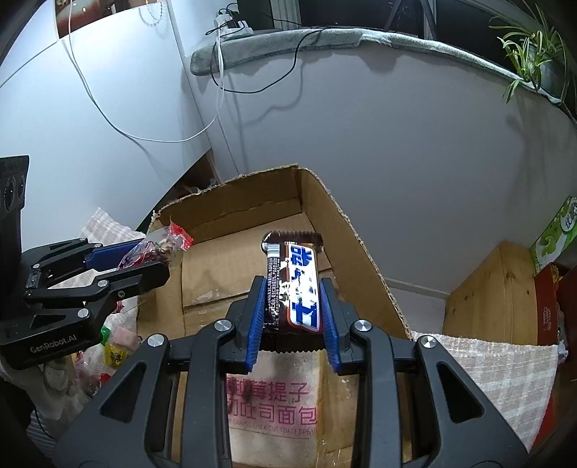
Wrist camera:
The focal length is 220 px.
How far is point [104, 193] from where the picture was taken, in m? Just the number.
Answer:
0.362
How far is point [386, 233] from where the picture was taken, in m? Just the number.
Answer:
0.636
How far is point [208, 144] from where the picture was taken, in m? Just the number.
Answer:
0.650
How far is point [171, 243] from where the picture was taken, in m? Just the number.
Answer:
0.134
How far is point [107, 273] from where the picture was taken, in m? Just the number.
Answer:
0.099
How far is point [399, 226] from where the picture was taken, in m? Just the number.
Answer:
0.594
